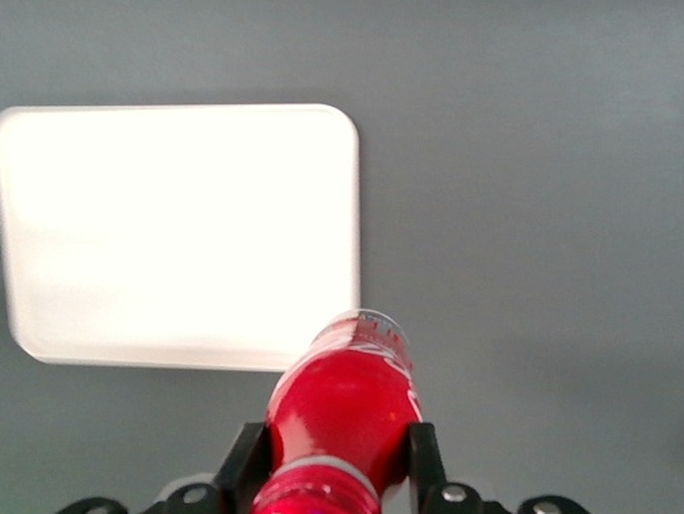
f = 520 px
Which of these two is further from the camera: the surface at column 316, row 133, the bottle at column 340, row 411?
the surface at column 316, row 133
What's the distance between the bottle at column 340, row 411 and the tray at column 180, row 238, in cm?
My estimate is 43.3 cm.
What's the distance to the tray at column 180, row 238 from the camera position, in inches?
The depth is 21.5 in.
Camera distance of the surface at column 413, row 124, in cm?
Its depth is about 50.2 cm.
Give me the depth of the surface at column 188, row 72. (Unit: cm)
It's 52.5 cm away.
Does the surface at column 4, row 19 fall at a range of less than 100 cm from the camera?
yes
